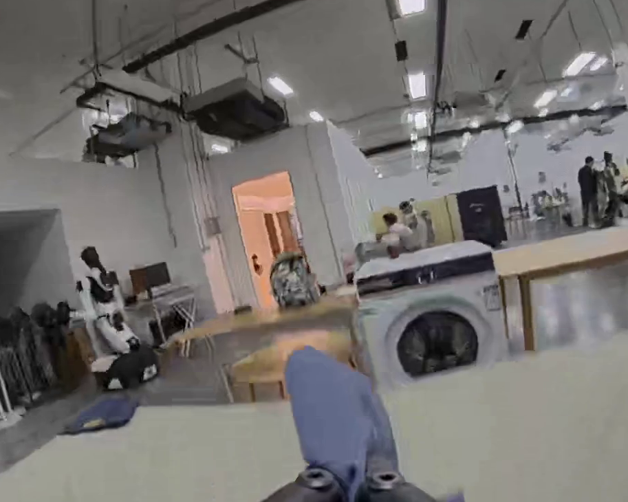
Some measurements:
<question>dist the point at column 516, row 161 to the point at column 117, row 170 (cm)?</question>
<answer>Approx. 747.6 centimeters</answer>
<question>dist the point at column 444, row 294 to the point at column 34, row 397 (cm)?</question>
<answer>Approx. 513.7 centimeters</answer>
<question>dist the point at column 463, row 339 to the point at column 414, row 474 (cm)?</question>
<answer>Approx. 104.6 centimeters</answer>
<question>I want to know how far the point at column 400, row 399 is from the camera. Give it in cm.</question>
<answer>Approx. 96.6 centimeters</answer>
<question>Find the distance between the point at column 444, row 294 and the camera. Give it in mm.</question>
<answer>Approx. 1513 millimeters</answer>
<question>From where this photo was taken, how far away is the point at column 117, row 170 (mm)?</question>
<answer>Approx. 6071 millimeters</answer>
